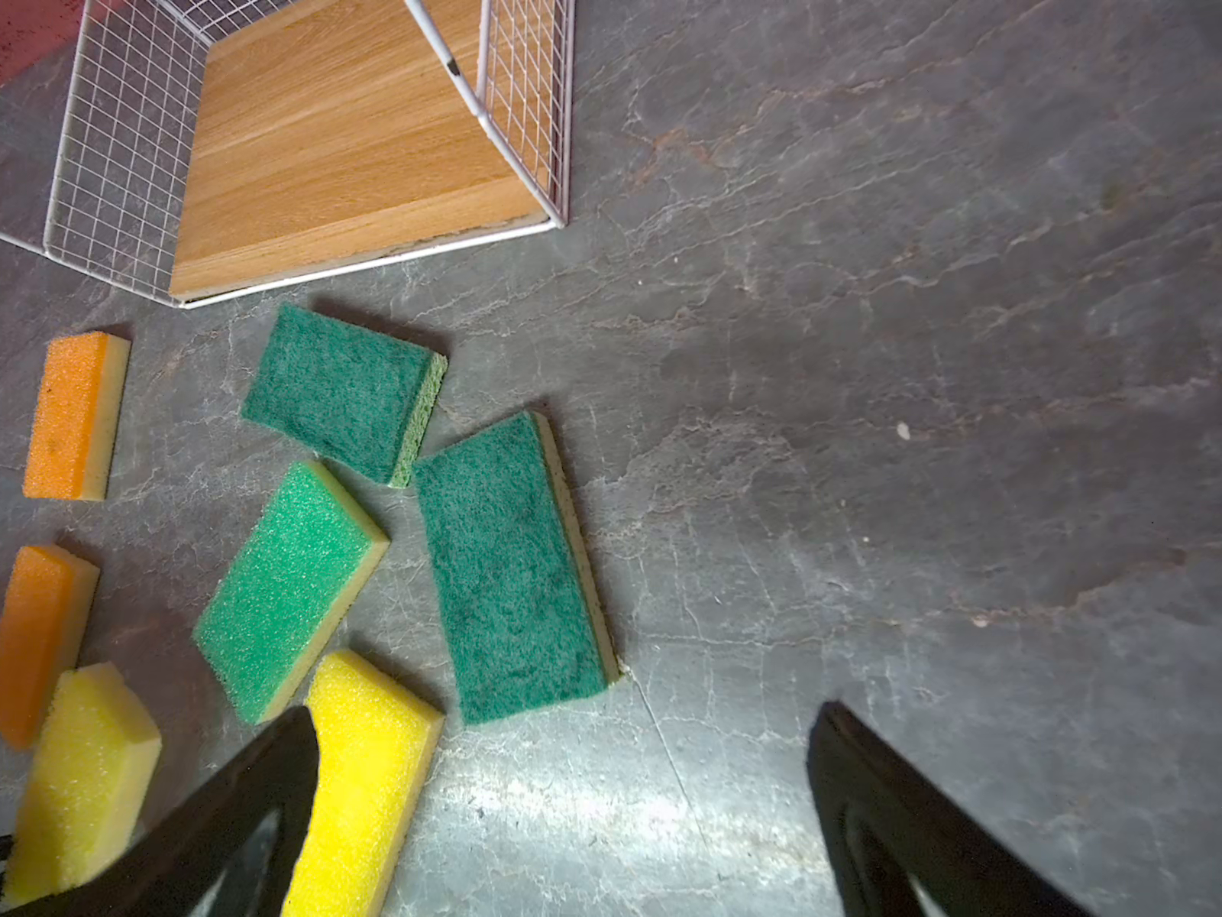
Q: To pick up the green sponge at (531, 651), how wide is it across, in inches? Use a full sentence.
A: The width of the green sponge at (531, 651) is 2.8 in.
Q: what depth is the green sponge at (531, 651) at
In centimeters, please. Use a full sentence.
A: Looking through the camera, the green sponge at (531, 651) is about 21.4 cm away.
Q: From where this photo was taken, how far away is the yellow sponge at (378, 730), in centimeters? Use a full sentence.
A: The distance from the camera to the yellow sponge at (378, 730) is 23.9 cm.
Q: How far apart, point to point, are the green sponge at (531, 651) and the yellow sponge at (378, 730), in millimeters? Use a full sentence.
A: As the crow flies, the green sponge at (531, 651) to the yellow sponge at (378, 730) is 88 mm.
